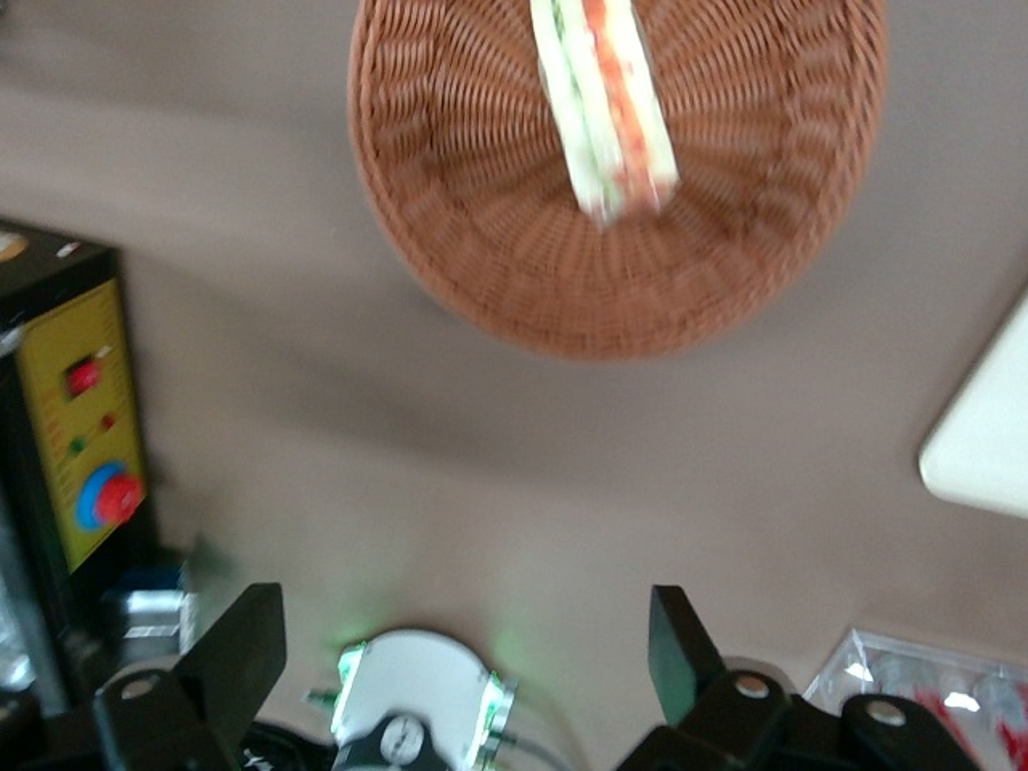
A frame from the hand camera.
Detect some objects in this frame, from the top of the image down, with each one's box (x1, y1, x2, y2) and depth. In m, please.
- brown wicker basket: [350, 0, 887, 358]; 0.373 m
- wrapped sandwich: [530, 0, 679, 225]; 0.305 m
- black yellow control box: [0, 220, 157, 712]; 0.498 m
- white rectangular board: [920, 296, 1028, 519]; 0.481 m
- clear plastic container: [805, 630, 1028, 771]; 0.599 m

